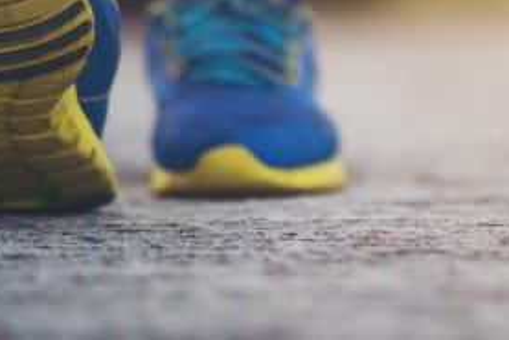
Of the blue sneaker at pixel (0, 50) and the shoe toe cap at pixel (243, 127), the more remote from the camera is the shoe toe cap.
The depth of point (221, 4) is 1.216 m.
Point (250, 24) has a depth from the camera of 1.212 m.
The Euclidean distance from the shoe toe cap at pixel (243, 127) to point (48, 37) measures 0.189 m.
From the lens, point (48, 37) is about 0.980 m away.
